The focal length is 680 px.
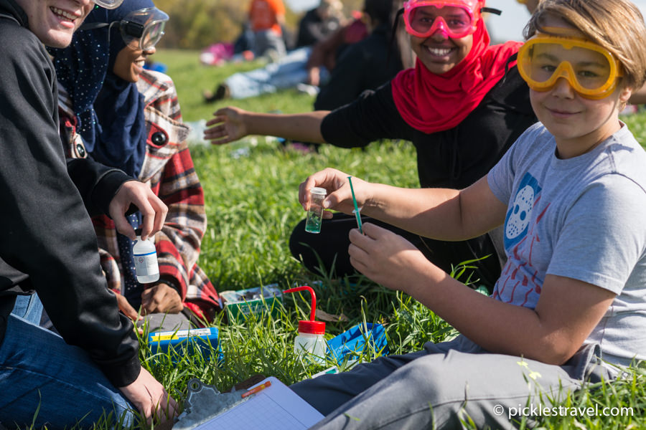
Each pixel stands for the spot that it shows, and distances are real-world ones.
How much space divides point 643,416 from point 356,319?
1.28 meters

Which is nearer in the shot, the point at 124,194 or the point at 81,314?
the point at 81,314

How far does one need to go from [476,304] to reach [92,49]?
182 centimetres

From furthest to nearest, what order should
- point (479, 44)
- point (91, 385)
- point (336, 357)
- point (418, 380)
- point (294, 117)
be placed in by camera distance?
point (294, 117) → point (479, 44) → point (336, 357) → point (91, 385) → point (418, 380)

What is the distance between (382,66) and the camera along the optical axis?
19.6ft

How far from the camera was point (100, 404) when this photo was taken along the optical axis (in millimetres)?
2115

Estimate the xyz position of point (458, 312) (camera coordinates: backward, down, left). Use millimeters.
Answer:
(-1828, 264, -365)

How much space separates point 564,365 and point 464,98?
1471mm

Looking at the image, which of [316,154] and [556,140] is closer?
[556,140]

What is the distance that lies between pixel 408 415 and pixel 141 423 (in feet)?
2.91

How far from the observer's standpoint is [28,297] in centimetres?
228

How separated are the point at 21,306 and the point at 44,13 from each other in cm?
95

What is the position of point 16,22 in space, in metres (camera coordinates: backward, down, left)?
(-1.91, -0.54, 0.87)

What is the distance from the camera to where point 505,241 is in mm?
2139

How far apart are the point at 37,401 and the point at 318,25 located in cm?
1320

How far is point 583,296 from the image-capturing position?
169 centimetres

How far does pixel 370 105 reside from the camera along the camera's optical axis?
11.3 ft

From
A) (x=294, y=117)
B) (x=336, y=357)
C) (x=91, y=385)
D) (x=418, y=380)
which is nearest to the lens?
(x=418, y=380)

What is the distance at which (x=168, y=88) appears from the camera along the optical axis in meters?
3.10

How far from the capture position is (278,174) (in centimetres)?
516

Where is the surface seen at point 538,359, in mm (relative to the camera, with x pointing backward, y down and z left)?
(-1804, 385, -574)

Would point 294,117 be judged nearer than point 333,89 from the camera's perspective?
Yes

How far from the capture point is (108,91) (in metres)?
2.86
